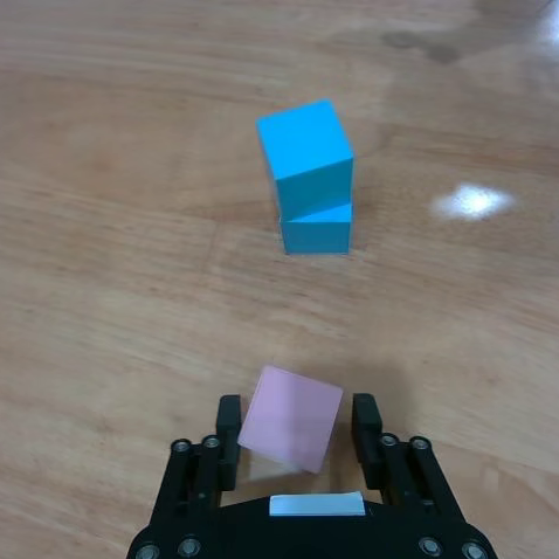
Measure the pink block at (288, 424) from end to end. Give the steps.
Actual span ≈ 2.9 cm
Edge pixels: (277, 459), (304, 378)
Span in pixels = √((304 - 277)² + (459 - 378)²) = 85 px
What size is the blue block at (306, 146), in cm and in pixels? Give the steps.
Actual span ≈ 4.1 cm
Edge pixels: (296, 108), (323, 210)
Span in pixels = √((323 - 296)² + (210 - 108)²) = 106 px
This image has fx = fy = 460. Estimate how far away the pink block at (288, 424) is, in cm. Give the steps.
Depth = focal length · actual span / span in pixels = 460 · 2.9 / 85 = 15.7 cm
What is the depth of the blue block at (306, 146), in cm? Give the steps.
Depth = focal length · actual span / span in pixels = 460 · 4.1 / 106 = 17.8 cm
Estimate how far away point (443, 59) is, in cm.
25.4
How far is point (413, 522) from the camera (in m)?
0.101
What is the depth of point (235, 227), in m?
0.230
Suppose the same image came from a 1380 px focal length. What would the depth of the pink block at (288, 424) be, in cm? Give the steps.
Depth = focal length · actual span / span in pixels = 1380 · 2.9 / 85 = 47.1 cm
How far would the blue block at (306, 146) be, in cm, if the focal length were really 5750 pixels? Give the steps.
Depth = focal length · actual span / span in pixels = 5750 · 4.1 / 106 = 222.4 cm
